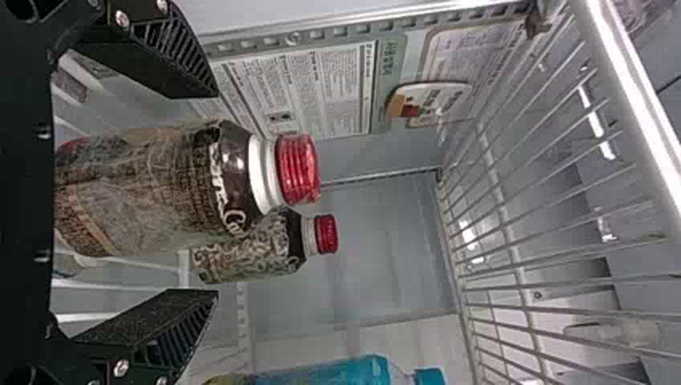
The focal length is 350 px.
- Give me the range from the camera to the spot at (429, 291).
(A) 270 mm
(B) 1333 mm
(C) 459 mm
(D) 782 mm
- C
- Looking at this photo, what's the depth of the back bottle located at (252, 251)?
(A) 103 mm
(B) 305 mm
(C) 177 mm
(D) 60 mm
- B
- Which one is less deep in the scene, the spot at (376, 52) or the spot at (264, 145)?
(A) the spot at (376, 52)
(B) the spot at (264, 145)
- B
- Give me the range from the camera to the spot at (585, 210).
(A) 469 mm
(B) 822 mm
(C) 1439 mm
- A
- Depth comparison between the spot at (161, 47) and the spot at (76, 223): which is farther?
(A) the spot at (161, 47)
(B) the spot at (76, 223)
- B
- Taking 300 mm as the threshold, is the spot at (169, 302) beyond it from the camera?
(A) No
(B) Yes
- A
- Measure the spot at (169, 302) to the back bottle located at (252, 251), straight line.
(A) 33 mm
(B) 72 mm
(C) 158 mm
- C
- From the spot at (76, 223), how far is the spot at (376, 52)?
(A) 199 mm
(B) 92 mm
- A
